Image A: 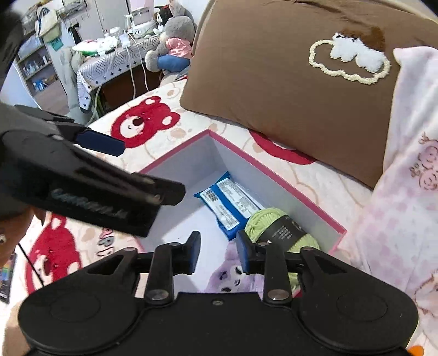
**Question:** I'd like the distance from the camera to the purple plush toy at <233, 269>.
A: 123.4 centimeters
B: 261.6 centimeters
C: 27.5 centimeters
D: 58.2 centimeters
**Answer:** C

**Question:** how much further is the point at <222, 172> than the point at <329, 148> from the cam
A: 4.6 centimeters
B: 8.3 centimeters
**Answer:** B

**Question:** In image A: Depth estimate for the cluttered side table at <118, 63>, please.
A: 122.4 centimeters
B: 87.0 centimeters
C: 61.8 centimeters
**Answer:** B

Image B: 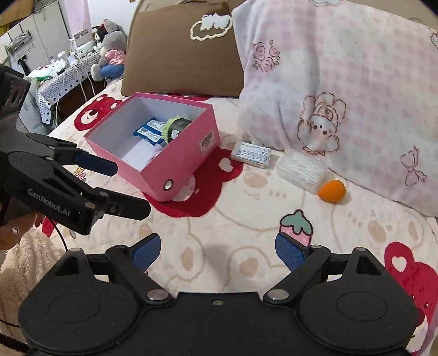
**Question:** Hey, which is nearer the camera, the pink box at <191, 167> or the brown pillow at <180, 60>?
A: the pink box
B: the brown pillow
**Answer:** A

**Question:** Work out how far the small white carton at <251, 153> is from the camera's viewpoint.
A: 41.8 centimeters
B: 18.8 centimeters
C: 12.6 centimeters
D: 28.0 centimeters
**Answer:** A

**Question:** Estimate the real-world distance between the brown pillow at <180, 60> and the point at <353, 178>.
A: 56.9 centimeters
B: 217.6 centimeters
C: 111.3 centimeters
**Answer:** A

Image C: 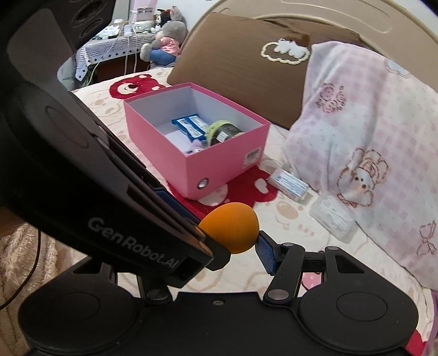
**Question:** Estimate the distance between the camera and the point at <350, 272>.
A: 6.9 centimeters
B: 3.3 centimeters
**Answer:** A

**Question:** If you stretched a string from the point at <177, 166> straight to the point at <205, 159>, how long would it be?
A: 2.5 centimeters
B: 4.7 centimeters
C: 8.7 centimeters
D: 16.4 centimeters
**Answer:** B

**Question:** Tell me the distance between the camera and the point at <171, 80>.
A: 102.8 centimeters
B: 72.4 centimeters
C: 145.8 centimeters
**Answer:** B

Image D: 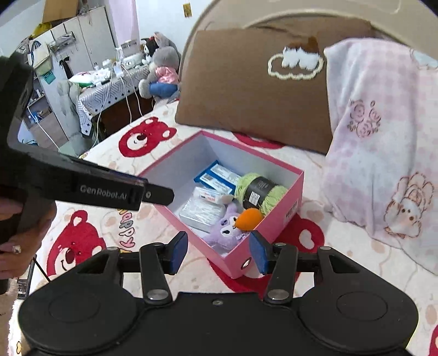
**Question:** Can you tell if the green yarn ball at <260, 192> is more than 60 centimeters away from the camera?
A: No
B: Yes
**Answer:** A

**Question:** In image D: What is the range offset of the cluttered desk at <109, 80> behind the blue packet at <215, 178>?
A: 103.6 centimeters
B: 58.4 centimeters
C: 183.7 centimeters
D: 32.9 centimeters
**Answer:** B

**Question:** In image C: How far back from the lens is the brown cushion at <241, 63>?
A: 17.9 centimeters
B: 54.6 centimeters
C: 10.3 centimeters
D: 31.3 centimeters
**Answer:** B

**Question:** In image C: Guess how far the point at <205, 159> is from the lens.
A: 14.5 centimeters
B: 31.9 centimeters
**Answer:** B

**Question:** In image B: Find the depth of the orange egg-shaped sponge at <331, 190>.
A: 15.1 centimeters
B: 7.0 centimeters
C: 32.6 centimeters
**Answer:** C

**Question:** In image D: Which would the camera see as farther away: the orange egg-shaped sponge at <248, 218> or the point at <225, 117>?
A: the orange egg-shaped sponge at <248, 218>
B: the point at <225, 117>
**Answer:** B

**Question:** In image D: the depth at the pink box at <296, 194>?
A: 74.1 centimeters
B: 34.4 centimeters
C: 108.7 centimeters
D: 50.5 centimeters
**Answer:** B

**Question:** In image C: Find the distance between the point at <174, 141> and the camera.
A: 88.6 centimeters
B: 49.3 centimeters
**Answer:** B

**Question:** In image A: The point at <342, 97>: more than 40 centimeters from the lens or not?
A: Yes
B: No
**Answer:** B

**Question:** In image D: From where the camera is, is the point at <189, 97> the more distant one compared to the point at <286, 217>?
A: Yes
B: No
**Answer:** A

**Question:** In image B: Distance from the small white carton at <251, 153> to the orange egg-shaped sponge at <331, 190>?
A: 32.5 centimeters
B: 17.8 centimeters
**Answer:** B

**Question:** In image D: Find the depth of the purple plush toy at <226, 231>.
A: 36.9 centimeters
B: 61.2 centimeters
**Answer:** A

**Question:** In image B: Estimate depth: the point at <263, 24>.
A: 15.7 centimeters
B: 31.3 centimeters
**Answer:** B

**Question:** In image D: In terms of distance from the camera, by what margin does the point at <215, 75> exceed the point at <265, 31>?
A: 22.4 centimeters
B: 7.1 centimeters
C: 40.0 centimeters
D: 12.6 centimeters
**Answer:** D

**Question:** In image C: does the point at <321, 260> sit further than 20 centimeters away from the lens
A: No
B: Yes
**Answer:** A

